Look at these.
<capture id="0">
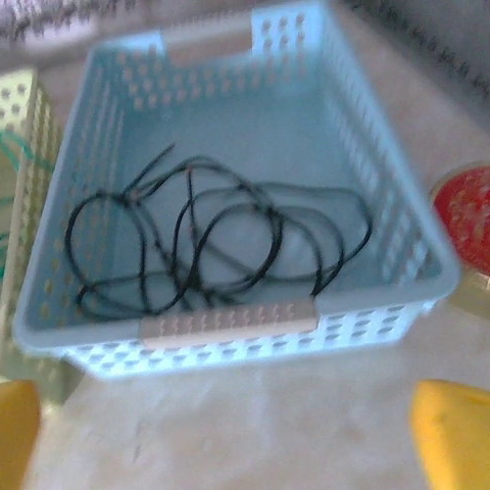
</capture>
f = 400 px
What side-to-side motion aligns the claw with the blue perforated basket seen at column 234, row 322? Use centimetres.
right: 0.4 centimeters
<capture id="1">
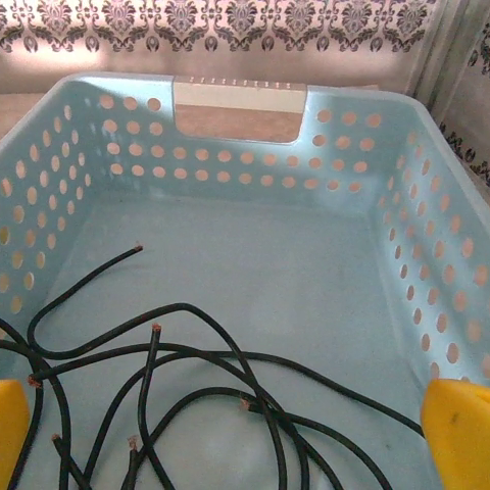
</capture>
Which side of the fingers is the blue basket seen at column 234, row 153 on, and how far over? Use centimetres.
right: 0.7 centimeters
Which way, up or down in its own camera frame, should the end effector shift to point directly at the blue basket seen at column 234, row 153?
up
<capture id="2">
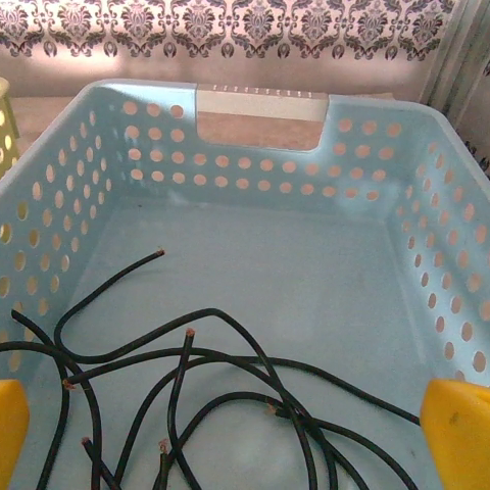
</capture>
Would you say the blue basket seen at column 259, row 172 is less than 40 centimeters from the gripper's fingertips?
yep
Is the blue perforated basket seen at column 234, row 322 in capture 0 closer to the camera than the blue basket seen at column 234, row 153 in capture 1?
yep
